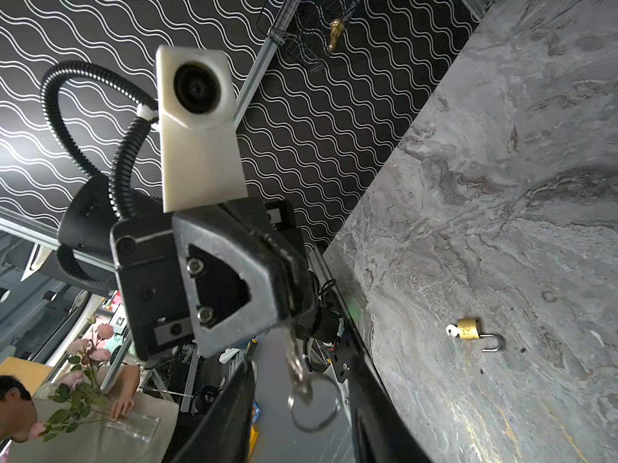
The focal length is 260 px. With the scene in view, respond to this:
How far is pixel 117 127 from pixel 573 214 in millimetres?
824

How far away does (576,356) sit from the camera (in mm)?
270

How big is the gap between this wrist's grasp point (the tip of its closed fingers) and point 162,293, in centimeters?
8.4

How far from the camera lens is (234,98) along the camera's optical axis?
0.135 meters

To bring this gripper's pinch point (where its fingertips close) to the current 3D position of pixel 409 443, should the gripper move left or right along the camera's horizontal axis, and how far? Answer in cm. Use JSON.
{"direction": "right", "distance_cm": 2.7}

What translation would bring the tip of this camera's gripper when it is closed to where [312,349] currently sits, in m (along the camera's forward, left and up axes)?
(0.519, -0.011, -0.210)

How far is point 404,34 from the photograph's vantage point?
0.651 meters

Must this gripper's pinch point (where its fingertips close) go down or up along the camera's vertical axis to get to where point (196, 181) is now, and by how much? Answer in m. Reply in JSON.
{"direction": "up", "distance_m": 0.073}

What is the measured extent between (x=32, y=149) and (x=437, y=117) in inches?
35.99

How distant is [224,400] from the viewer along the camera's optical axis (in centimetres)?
7.3

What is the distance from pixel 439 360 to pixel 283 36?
0.660 m

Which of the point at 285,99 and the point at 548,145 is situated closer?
the point at 548,145

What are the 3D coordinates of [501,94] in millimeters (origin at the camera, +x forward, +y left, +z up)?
(474, -347, 232)

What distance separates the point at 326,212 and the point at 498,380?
1.819ft

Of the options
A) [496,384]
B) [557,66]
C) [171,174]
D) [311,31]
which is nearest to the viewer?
[171,174]

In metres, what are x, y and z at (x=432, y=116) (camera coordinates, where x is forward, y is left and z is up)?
(0.613, -0.290, 0.255)

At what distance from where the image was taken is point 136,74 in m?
0.544

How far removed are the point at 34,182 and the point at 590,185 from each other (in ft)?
3.294

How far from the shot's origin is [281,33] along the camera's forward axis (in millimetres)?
563

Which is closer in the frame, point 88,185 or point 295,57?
point 88,185

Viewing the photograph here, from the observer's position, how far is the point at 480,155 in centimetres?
46.0

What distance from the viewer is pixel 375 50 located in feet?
2.128

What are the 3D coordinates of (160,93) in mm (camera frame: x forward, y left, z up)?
(118, 70, 60)

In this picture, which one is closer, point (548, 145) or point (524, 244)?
point (524, 244)

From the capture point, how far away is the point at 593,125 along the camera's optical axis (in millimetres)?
336

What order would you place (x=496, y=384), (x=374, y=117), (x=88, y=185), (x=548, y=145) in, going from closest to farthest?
(x=88, y=185), (x=496, y=384), (x=548, y=145), (x=374, y=117)

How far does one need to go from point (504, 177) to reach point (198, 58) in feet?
1.487
